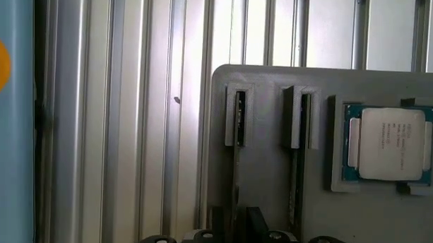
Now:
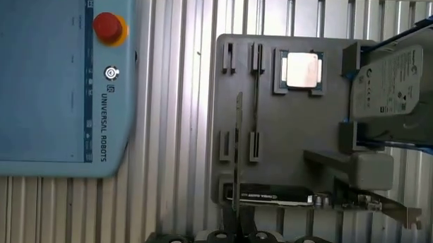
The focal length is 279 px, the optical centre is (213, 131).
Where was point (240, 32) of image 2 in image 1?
[260, 60]
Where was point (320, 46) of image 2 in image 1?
[425, 93]
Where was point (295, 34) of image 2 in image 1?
[369, 63]
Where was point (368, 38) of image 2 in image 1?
out of view
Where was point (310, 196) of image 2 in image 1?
out of view
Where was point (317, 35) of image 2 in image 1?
[411, 66]
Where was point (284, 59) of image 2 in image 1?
[353, 122]
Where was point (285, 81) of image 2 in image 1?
[354, 168]
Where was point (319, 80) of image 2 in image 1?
[427, 166]
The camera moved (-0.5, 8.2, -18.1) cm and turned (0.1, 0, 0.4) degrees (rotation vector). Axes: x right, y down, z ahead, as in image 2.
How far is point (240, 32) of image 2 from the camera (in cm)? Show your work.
Same point in image 1: (260, 60)
Lens distortion: small
Corrected for the turn = (260, 60) rotated by (-0.1, 0, -0.4) degrees = (259, 60)
Parallax in y = 60 - 32 = 28 px
Pixels from centre = 60 - 131 = -71 px
Depth = (focal length * move down - pixels from centre * move ahead) / parallax = (279 * 8.2 - (-71) * (-18.1)) / 28 = (2287.8 - 1285.1) / 28 = 1002.7 / 28 = 35.8 cm
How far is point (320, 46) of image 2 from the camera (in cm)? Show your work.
Same point in image 1: (425, 93)
Lens distortion: small
Corrected for the turn = (425, 93) rotated by (-0.1, 0, -0.4) degrees = (425, 92)
Parallax in x = 425 - 320 = 105 px
Pixels from centre = 425 - 213 = 212 px
Depth = (focal length * move right - pixels from centre * move ahead) / parallax = (279 * (-0.5) - 212 * (-18.1)) / 105 = (-139.5 - (-3837.2)) / 105 = 3697.7 / 105 = 35.2 cm
